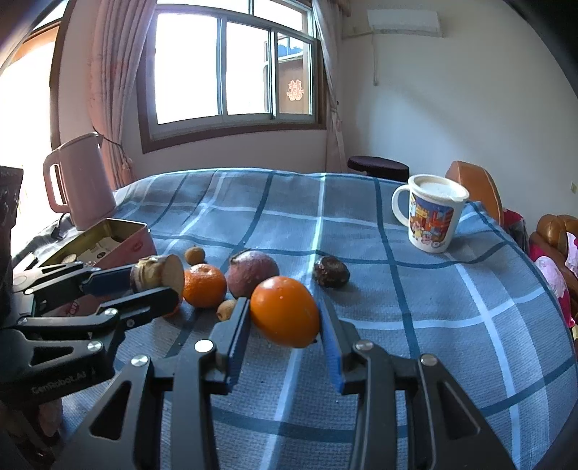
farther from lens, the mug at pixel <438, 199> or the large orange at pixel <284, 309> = mug
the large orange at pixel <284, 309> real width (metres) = 0.041
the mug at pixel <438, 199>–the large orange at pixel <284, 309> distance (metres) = 0.253
